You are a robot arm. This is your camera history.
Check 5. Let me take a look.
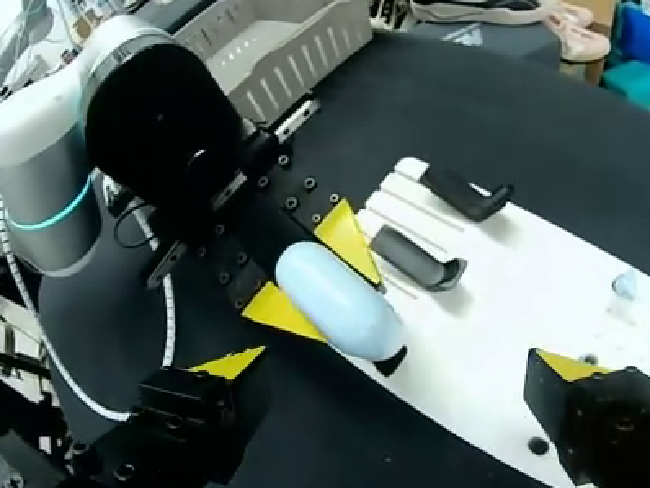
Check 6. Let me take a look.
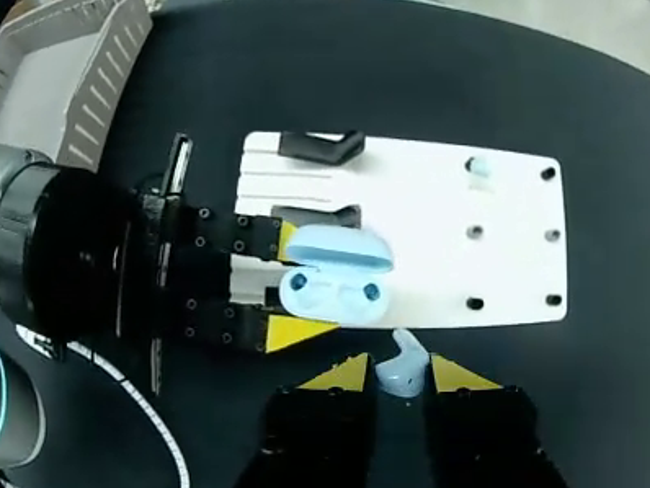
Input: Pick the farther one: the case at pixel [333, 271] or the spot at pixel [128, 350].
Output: spot at pixel [128, 350]
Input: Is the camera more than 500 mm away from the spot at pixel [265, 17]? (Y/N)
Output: N
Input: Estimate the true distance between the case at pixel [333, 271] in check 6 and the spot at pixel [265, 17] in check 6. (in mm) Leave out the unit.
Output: 315
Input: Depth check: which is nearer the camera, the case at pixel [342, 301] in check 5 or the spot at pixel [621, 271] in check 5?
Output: case at pixel [342, 301] in check 5
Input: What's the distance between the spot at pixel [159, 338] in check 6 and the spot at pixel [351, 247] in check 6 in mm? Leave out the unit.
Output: 108
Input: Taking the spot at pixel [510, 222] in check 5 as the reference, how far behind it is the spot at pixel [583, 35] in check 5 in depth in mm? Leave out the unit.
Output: 273
